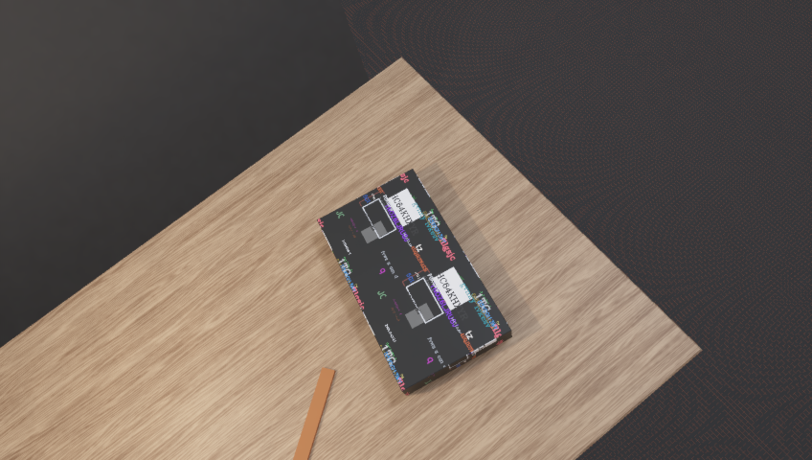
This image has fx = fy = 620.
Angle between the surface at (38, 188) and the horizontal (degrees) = 90
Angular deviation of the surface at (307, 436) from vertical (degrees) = 89
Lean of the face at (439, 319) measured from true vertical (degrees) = 90
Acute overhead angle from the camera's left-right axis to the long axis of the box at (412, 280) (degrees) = 63
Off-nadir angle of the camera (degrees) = 26
